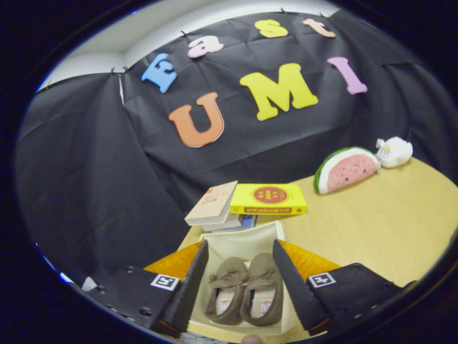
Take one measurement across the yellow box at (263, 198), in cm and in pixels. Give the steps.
True size ≈ 26.7 cm
Endpoints: (232, 198), (304, 199)
Apparent size = √((304 − 232)² + (199 − 198)²) = 72 px
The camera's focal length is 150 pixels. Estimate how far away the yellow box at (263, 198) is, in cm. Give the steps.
Distance = focal length × true size / apparent size = 150 × 26.7 / 72 = 55.6 cm
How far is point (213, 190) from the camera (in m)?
0.76
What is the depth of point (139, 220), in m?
0.74
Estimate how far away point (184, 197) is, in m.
1.02
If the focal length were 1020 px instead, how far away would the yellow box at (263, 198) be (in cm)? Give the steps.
Distance = focal length × true size / apparent size = 1020 × 26.7 / 72 = 378.2 cm
